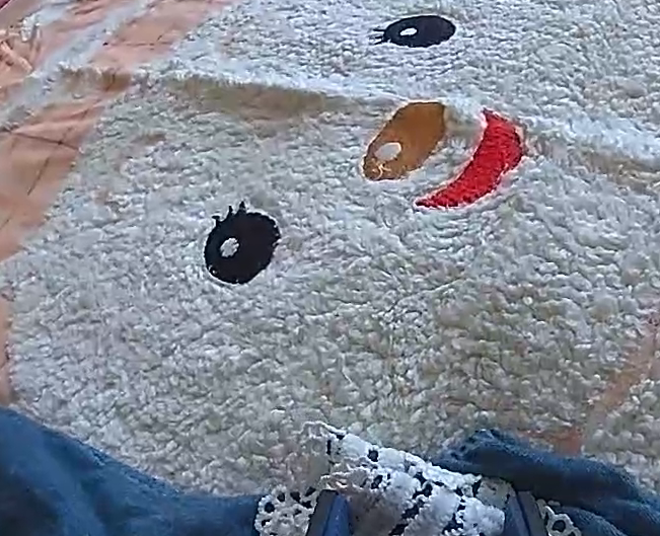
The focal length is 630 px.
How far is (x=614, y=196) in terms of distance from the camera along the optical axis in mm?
154

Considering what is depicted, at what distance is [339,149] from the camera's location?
20.3cm

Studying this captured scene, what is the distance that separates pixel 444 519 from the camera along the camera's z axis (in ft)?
0.36

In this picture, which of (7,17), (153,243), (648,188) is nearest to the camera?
(648,188)

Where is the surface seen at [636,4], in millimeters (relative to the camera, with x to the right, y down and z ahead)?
(110, -105, 201)

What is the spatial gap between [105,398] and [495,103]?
152 mm

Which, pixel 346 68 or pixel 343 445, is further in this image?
pixel 346 68

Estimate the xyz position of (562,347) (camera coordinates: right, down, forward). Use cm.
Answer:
(5.3, 1.7, 13.4)

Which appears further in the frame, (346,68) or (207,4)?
(207,4)

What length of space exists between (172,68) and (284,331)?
0.18 metres

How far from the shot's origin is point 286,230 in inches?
7.43

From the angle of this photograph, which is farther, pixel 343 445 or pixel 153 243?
pixel 153 243

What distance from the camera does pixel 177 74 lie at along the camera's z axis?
27.7 cm

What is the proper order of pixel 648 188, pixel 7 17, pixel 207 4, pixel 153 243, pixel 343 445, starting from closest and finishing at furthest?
pixel 343 445
pixel 648 188
pixel 153 243
pixel 207 4
pixel 7 17

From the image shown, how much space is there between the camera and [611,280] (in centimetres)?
14.0

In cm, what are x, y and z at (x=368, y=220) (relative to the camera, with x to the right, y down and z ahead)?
(1.1, -1.4, 17.9)

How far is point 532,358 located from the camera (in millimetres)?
135

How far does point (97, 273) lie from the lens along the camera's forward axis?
0.701 feet

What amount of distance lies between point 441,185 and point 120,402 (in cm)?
11.4

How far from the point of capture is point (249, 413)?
0.15 meters

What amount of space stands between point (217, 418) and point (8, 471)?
0.196 feet

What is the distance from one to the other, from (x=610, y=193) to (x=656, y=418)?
6.6cm

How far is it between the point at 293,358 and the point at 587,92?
124mm
